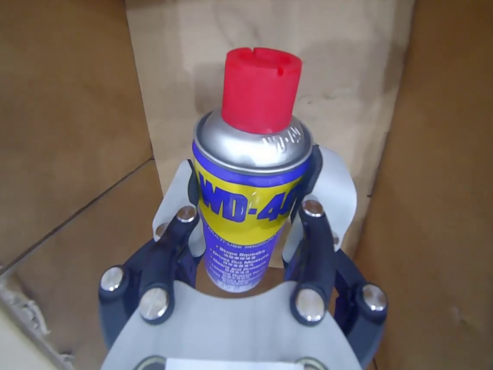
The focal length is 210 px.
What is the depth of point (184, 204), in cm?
9.4
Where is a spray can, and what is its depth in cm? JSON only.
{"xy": [251, 148], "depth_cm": 8.8}
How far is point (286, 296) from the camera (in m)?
0.06
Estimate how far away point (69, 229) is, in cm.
12.4
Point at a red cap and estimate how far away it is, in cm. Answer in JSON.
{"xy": [260, 79], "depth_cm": 7.5}
